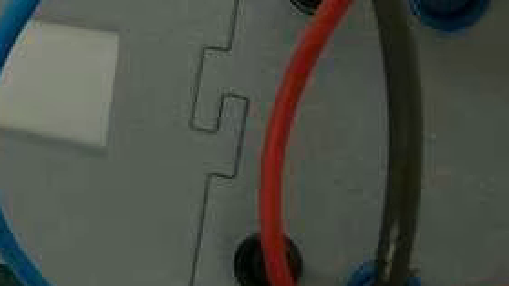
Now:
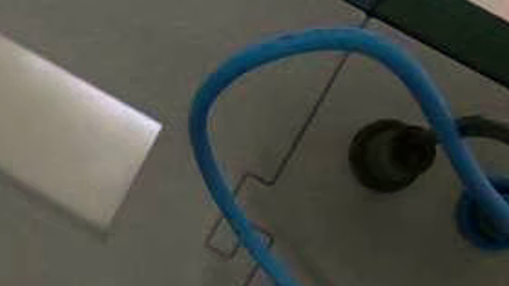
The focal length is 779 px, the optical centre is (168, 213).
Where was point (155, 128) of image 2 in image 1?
[115, 38]
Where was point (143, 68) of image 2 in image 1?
out of view
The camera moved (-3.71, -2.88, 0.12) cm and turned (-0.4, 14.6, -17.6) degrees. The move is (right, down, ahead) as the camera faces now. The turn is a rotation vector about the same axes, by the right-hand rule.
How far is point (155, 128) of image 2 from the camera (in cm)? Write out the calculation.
Match in image 1: (115, 38)
Lens distortion: small
Corrected for the turn = (115, 38) rotated by (0.4, -14.6, 17.6) degrees = (-29, -15)
Shift in x = -29 - 155 = -184 px
Pixels from centre = -29 - 168 = -197 px
Depth = (focal length * move right - pixels from centre * move ahead) / shift = (779 * (-3.71) - (-197) * 0.12) / (-184) = (-2890.09 - (-23.64)) / (-184) = -2866.45 / (-184) = 15.6 cm
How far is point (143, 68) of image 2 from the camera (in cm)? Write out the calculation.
Match in image 1: out of view, so can't triangulate
Depth by eye ~ 15.4 cm
